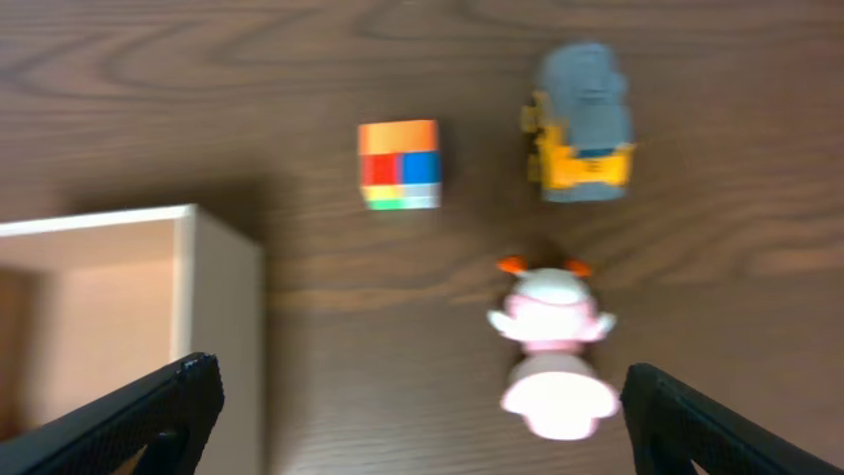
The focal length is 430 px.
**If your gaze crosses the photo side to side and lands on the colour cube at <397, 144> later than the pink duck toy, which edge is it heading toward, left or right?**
left

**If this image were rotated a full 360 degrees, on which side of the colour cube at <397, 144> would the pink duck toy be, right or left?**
right

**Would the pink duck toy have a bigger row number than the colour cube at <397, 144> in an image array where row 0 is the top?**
yes

